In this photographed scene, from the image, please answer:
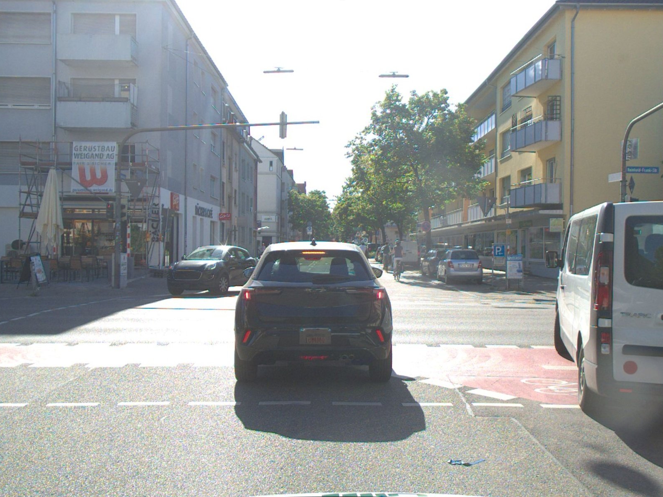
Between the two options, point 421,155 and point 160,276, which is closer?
point 160,276

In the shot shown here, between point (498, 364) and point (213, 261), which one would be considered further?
point (213, 261)

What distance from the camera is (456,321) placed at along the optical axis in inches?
523

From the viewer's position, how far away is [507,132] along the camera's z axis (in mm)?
41564

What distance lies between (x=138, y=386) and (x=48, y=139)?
26180 millimetres

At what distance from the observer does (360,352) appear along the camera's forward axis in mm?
7003

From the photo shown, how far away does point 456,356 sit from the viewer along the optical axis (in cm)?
931

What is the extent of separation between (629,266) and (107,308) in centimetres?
1281

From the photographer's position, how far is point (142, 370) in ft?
27.4

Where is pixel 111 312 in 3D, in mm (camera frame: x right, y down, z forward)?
(-4765, 1329, 14552)

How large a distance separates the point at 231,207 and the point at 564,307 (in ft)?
149

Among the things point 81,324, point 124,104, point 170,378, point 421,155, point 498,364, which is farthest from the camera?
point 421,155

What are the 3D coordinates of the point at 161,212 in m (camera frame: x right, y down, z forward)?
(-7.74, -1.57, 30.53)

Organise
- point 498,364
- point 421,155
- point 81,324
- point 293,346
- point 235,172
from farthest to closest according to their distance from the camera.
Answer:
point 235,172 → point 421,155 → point 81,324 → point 498,364 → point 293,346

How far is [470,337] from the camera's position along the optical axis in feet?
36.5

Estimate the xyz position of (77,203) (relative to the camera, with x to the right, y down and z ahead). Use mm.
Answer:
(-11545, -1976, 30563)

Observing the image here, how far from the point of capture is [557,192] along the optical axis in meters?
31.1

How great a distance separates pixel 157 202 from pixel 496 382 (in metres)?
25.1

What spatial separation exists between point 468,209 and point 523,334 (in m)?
44.3

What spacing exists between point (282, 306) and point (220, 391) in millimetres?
1077

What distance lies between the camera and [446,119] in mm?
39775

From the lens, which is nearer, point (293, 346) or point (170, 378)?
point (293, 346)

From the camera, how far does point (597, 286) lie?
616 centimetres
